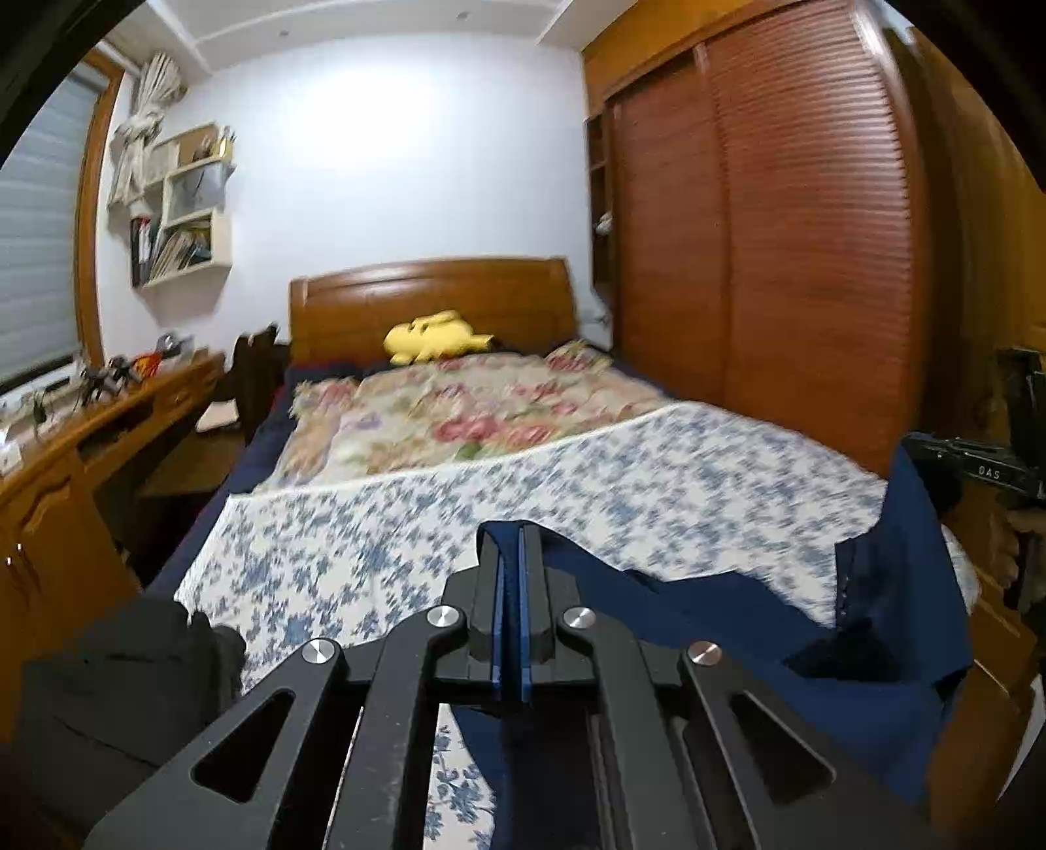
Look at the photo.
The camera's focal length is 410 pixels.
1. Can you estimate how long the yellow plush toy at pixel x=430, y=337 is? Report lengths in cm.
40 cm
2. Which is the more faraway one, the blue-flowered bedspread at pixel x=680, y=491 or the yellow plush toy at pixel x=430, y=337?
the yellow plush toy
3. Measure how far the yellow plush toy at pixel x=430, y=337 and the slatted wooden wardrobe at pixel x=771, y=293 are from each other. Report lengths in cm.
133 cm
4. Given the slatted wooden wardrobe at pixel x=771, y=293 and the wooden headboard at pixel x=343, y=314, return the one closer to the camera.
the slatted wooden wardrobe
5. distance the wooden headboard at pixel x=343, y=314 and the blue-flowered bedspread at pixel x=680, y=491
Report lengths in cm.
164 cm
